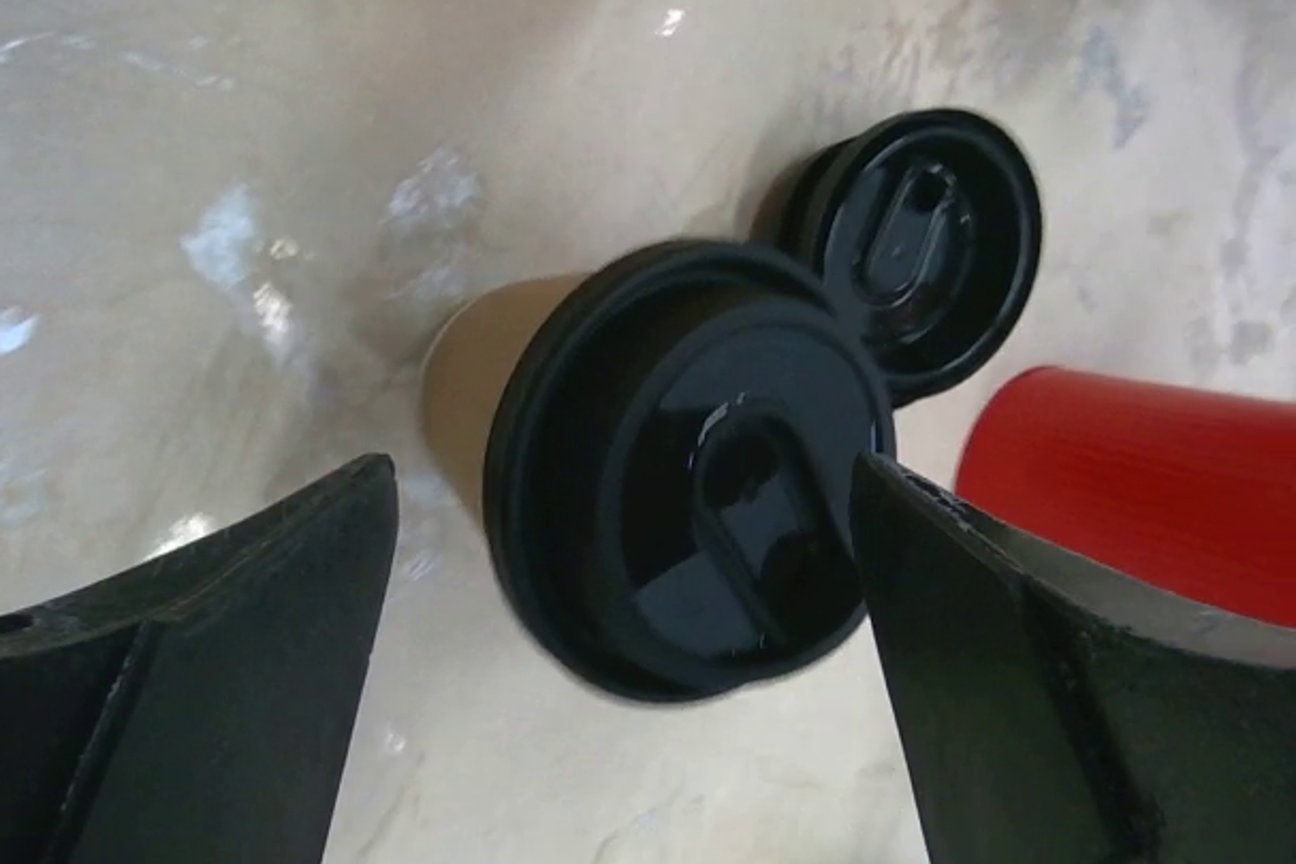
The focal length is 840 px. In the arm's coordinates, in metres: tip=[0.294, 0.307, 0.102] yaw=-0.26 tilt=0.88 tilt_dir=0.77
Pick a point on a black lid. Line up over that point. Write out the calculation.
Black lid: pixel (919, 225)
Spot straight below the gripper: (621, 472)
Gap right in the image ≈ 0.148 m
Gap up in the image ≈ 0.046 m
Image right, in the arm's axes = (cos(yaw), sin(yaw)) = (cos(-0.26), sin(-0.26)) = (0.966, -0.257)
Image up, in the arm's axes = (-sin(yaw), cos(yaw)) = (0.257, 0.966)
Move = gap right × image right + gap up × image up = 0.148 × (0.966, -0.257) + 0.046 × (0.257, 0.966) = (0.155, 0.006) m
Target = tip + move = (0.294, 0.307) + (0.155, 0.006) = (0.449, 0.313) m
Distance to move = √(0.155² + 0.006²) = 0.155 m
Already lined up (within 0.02 m)? 0.155 ≥ 0.02, so no
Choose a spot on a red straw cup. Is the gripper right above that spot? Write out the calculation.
Red straw cup: pixel (1164, 485)
Spot straight below the gripper: (621, 472)
Gap right in the image ≈ 0.219 m
Gap up in the image ≈ -0.040 m
Image right, in the arm's axes = (cos(yaw), sin(yaw)) = (cos(-0.26), sin(-0.26)) = (0.966, -0.257)
Image up, in the arm's axes = (-sin(yaw), cos(yaw)) = (0.257, 0.966)
Move = gap right × image right + gap up × image up = 0.219 × (0.966, -0.257) + (-0.040) × (0.257, 0.966) = (0.201, -0.095) m
Target = tip + move = (0.294, 0.307) + (0.201, -0.095) = (0.495, 0.212) m
Distance to move = √(0.201² + (-0.095)²) = 0.222 m
Lined up (within 0.02 m)? 0.222 ≥ 0.02, so no
